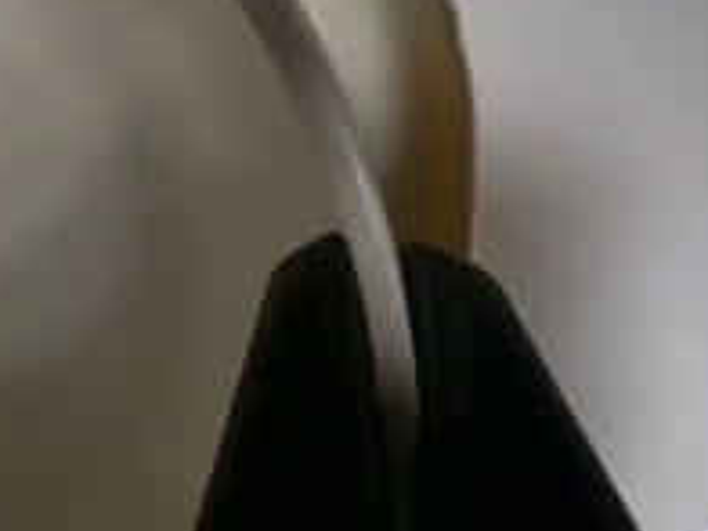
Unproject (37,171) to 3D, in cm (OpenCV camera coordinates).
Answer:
(-4.6, -1.4, 17.1)

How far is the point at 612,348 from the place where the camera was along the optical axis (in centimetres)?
18.0

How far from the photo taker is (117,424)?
0.554 ft

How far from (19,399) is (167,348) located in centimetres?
2.6

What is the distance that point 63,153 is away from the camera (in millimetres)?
170

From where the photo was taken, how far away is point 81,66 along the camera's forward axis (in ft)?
0.542

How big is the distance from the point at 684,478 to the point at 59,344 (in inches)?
3.71

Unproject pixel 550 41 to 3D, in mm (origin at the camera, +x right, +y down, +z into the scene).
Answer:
(29, -33, 181)

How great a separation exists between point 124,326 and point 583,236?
0.227 ft

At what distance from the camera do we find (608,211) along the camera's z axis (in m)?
0.179

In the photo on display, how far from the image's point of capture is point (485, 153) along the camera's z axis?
0.185m

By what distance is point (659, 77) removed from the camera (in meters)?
0.177

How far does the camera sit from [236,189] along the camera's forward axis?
155 millimetres

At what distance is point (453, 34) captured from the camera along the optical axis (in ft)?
0.592

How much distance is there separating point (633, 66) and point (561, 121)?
0.042ft

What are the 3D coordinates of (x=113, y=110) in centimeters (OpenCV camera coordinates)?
(-3.4, -2.2, 16.5)
